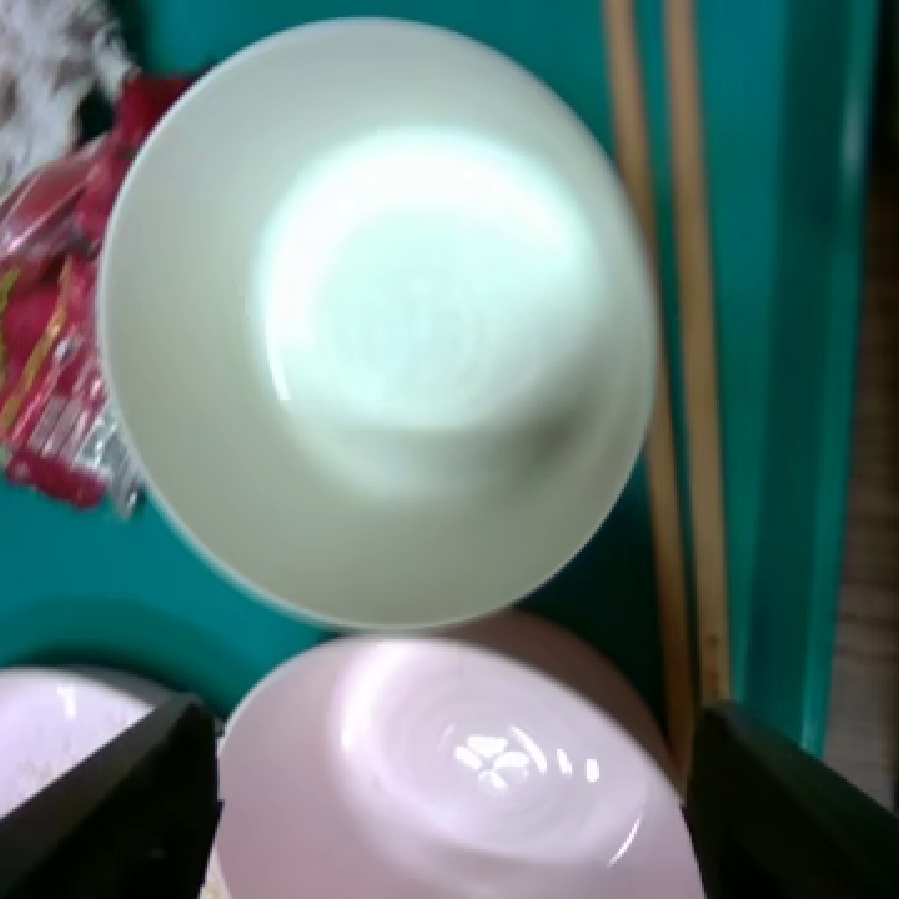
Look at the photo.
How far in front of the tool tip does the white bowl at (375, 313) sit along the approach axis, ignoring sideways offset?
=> approx. 0.119 m
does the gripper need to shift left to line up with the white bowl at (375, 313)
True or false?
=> true
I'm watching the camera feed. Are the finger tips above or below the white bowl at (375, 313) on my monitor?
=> below
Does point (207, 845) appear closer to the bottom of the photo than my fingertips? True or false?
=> true
